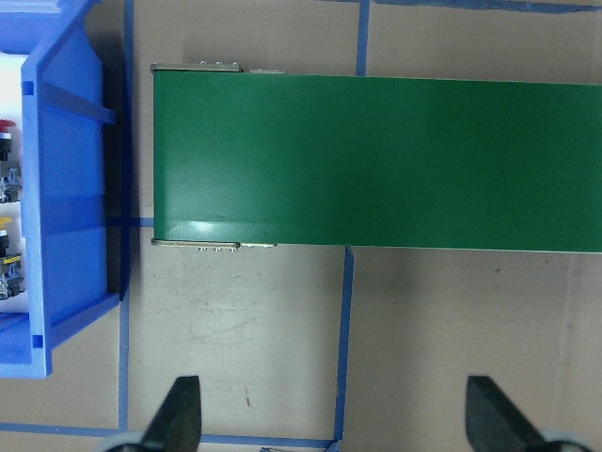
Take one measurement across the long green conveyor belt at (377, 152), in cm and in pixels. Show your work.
Actual size ~ 14.8 cm
Endpoints: (375, 245), (380, 78)
Size in pixels = sqrt((380 - 375)**2 + (245 - 78)**2) = 167 px
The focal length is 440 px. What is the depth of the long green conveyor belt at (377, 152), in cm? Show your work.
Distance = focal length * actual size / size in pixels = 440 * 14.8 / 167 = 39.0 cm
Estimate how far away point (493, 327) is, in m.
0.475
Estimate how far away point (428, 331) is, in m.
0.475
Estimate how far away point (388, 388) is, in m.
0.480
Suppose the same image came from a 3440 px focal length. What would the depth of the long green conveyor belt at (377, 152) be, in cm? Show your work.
Distance = focal length * actual size / size in pixels = 3440 * 14.8 / 167 = 304.9 cm
